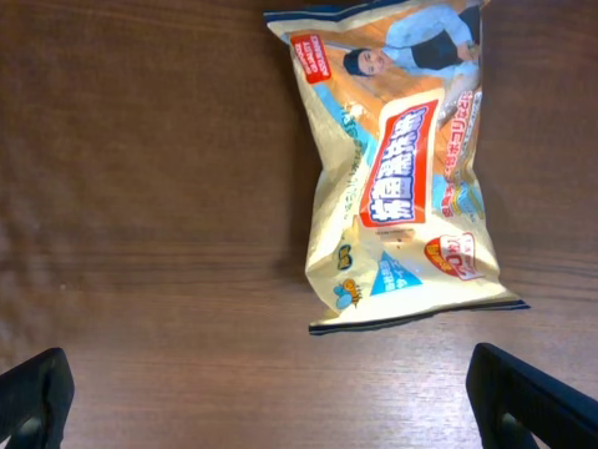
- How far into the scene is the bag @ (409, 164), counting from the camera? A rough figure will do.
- Approx. 25 centimetres
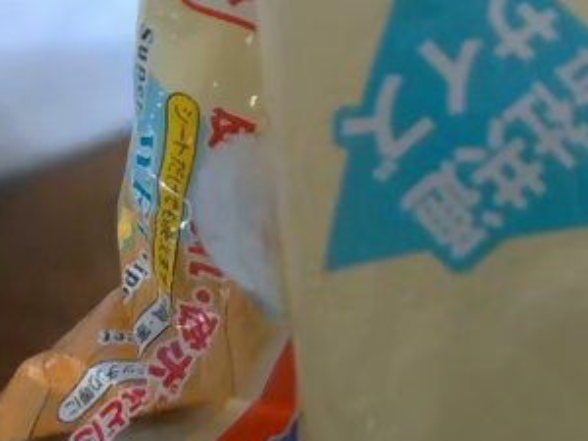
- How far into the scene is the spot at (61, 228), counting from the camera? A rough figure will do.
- Approx. 41 centimetres
